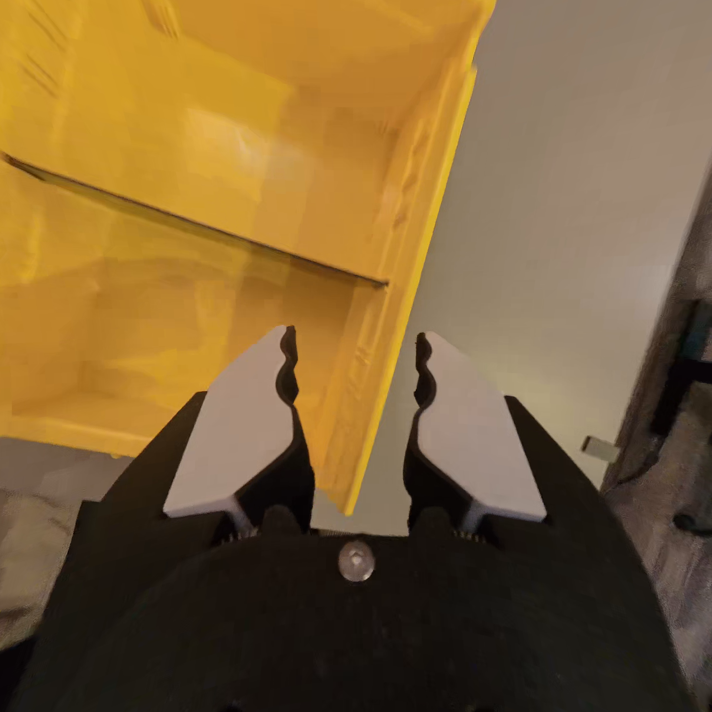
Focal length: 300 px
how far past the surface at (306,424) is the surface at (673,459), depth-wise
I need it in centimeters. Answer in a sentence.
In this image, the surface at (673,459) is behind the surface at (306,424) by roughly 105.6 cm.
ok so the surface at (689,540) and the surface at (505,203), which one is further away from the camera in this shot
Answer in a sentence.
Depth comparison of the surface at (689,540) and the surface at (505,203): the farther is the surface at (689,540).
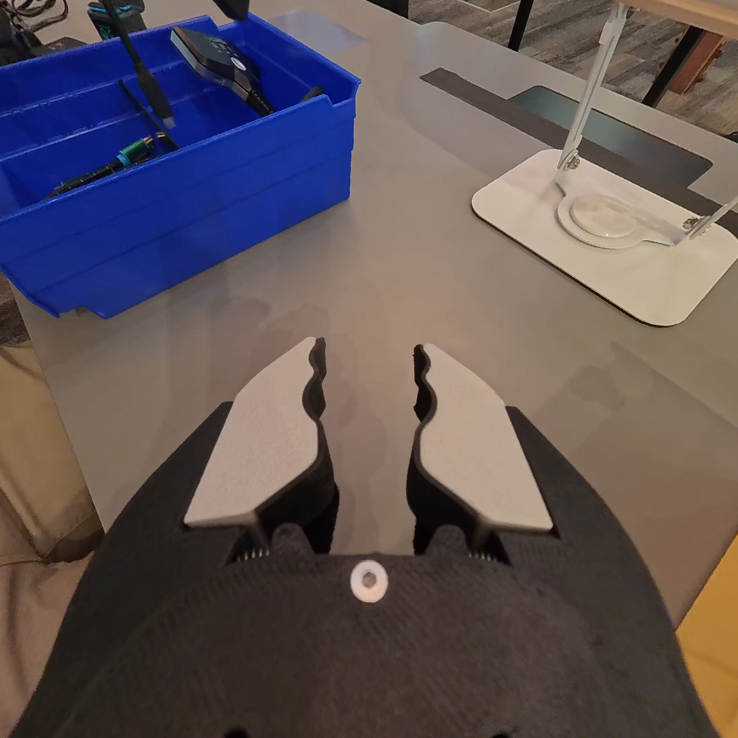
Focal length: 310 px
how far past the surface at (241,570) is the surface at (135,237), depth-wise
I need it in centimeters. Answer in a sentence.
In this image, the surface at (135,237) is behind the surface at (241,570) by roughly 18.1 cm.
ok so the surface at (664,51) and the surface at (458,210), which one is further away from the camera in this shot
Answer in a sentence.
Depth comparison of the surface at (664,51) and the surface at (458,210): the farther is the surface at (664,51).
